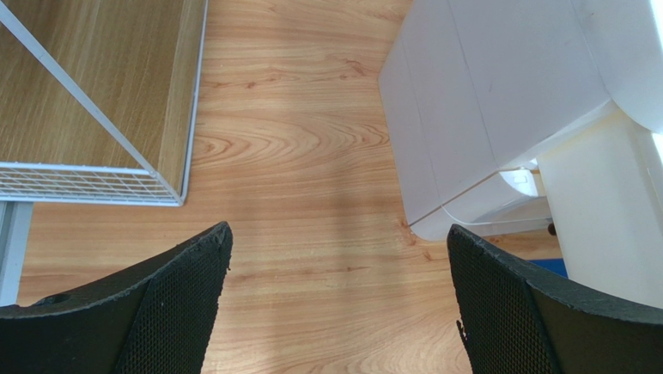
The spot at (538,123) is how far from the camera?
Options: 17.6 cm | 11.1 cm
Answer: 17.6 cm
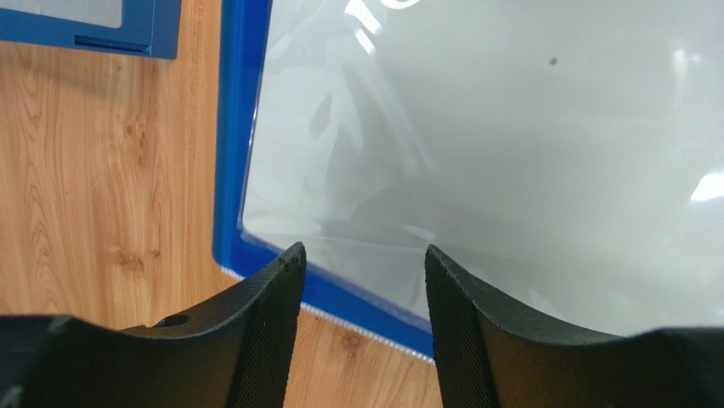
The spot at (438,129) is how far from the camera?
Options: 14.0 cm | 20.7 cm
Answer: 14.0 cm
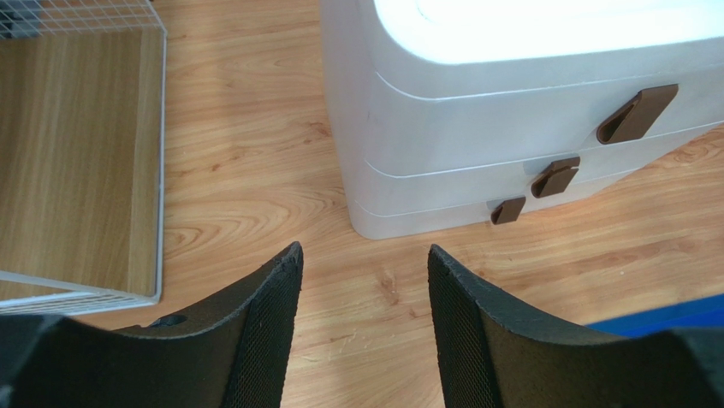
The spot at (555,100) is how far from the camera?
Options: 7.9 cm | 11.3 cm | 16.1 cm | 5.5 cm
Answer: 16.1 cm
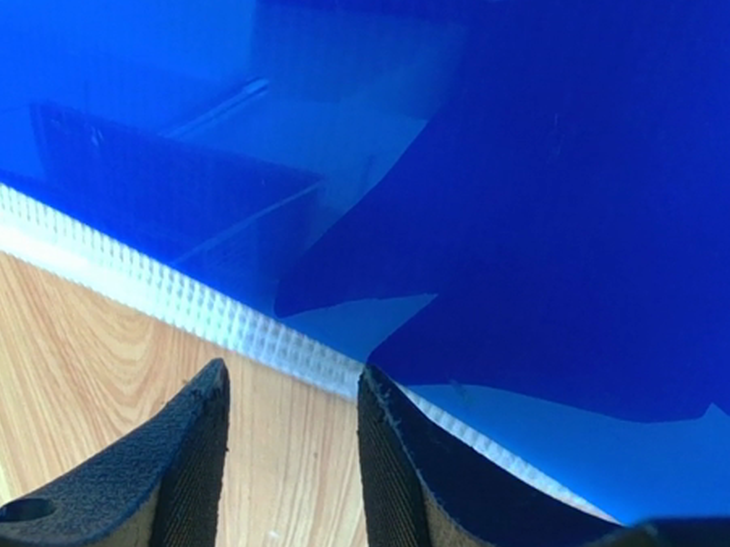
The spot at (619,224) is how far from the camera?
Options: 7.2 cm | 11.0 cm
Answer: 11.0 cm
